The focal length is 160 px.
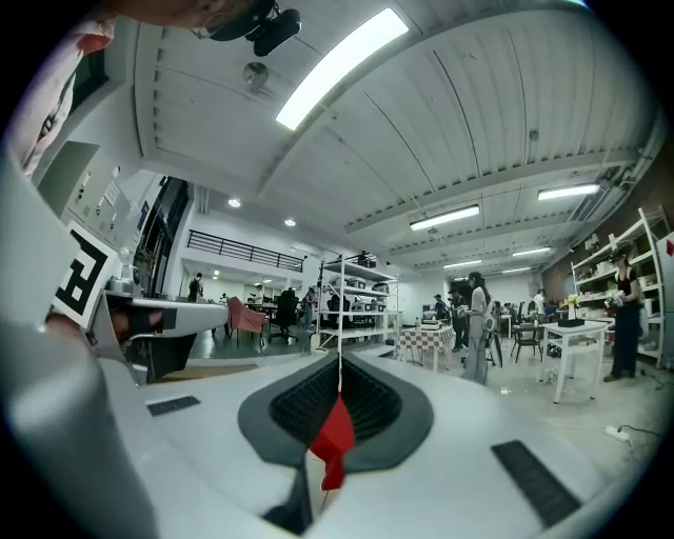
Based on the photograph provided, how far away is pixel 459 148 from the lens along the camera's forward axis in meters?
1.37

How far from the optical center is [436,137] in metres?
1.32

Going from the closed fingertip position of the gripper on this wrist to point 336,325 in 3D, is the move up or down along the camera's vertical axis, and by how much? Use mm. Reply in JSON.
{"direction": "down", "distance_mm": 1143}

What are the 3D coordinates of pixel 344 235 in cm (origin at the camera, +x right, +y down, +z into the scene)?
(12.5, -86.1, 353.4)

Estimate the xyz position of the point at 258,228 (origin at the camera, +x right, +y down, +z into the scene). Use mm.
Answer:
(-4130, -2261, 7426)

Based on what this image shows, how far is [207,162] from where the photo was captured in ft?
5.31

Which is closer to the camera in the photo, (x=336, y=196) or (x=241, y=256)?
(x=336, y=196)

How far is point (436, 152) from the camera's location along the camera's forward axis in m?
1.51

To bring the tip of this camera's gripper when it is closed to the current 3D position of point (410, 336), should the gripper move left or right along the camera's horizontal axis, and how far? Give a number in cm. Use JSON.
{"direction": "right", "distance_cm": 108.2}

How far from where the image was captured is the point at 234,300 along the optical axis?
258.0cm

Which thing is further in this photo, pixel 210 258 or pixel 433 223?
pixel 210 258

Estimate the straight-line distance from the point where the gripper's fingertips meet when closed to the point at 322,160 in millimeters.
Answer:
2328

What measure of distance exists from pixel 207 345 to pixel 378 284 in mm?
3656

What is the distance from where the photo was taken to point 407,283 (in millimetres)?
5347

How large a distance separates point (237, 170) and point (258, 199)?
0.57m

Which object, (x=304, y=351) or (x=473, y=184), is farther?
(x=304, y=351)

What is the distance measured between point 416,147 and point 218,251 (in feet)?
26.16

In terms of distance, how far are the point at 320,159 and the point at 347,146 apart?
39.5cm

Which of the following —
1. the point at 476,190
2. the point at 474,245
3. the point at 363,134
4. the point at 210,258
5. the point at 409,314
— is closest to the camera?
the point at 363,134

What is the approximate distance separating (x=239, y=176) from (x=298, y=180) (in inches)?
36.95

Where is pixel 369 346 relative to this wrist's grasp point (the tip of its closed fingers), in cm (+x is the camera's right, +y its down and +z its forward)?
(69.3, 165.2, 332.8)

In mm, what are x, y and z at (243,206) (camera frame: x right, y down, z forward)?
(-4010, -2787, 5778)

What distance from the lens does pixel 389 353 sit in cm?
351.1

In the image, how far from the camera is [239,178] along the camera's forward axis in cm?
203.3

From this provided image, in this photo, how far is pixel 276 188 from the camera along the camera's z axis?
92.85 inches

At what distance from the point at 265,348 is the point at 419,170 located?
145.50 inches

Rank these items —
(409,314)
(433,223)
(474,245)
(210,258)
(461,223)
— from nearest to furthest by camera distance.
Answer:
(433,223)
(461,223)
(474,245)
(409,314)
(210,258)
